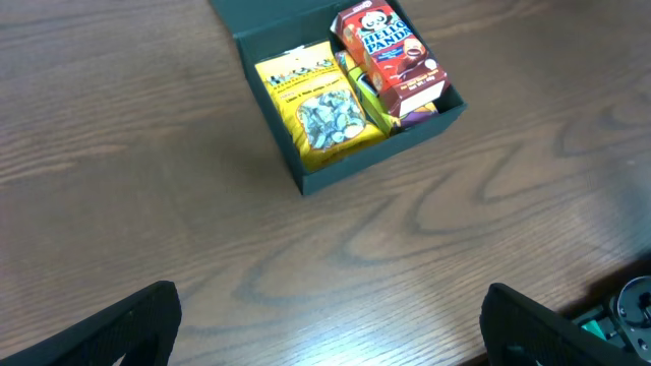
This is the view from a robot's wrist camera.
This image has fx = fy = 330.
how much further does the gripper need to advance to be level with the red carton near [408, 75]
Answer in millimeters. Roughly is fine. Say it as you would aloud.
Two hundred ninety-two millimetres

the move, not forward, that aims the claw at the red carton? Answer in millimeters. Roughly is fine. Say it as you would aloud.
Eighty-four millimetres to the right and twenty-two millimetres up

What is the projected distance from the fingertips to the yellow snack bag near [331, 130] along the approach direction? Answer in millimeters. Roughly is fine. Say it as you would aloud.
Three hundred seven millimetres

